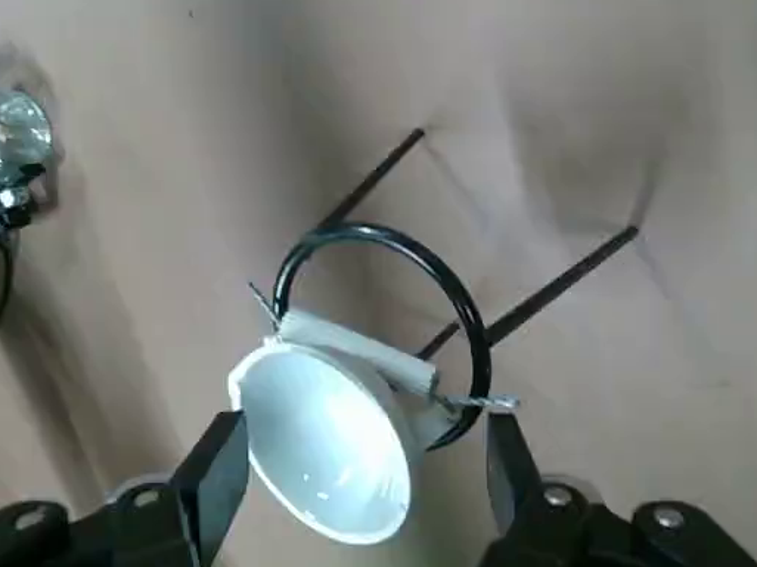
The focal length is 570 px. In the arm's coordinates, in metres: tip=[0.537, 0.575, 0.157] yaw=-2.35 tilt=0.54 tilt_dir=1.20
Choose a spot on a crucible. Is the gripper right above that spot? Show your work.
Crucible: at (323, 448)
Going straight down, the gripper lands at: (388, 412)
Offset right in the picture ≈ -0.023 m
Offset up in the picture ≈ -0.022 m
Picture right, in the arm's axes = (cos(yaw), sin(yaw)) = (cos(-2.35), sin(-2.35)) = (-0.703, -0.711)
Picture up, in the arm's axes = (-sin(yaw), cos(yaw)) = (0.711, -0.703)
Move = offset right × picture right + offset up × picture up = -0.023 × (-0.703, -0.711) + (-0.022) × (0.711, -0.703) = (0.001, 0.032) m
New position = tip + move = (0.537, 0.575) + (0.001, 0.032) = (0.538, 0.607) m
Distance to move = √(0.001² + 0.032²) = 0.032 m
Lined up (within 0.02 m)? 0.032 ≥ 0.02, so no
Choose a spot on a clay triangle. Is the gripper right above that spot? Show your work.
Clay triangle: at (357, 344)
Going straight down, the gripper lands at: (388, 412)
Offset right in the picture ≈ -0.018 m
Offset up in the picture ≈ 0.010 m
Picture right, in the arm's axes = (cos(yaw), sin(yaw)) = (cos(-2.35), sin(-2.35)) = (-0.703, -0.711)
Picture up, in the arm's axes = (-sin(yaw), cos(yaw)) = (0.711, -0.703)
Move = offset right × picture right + offset up × picture up = -0.018 × (-0.703, -0.711) + 0.010 × (0.711, -0.703) = (0.020, 0.006) m
New position = tip + move = (0.537, 0.575) + (0.020, 0.006) = (0.557, 0.581) m
Distance to move = √(0.020² + 0.006²) = 0.021 m
Lined up (within 0.02 m)? 0.021 ≥ 0.02, so no
